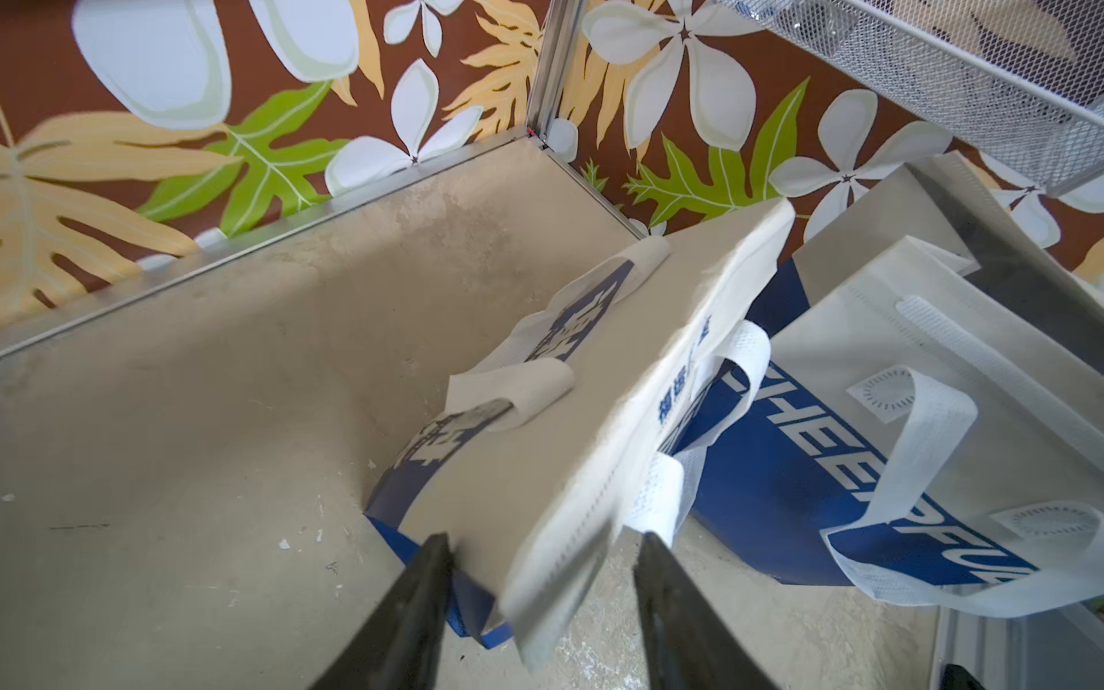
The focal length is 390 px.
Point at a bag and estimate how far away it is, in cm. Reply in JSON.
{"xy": [906, 470], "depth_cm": 18.7}
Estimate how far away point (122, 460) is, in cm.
27.0
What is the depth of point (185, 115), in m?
0.300
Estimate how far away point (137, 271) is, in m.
0.348
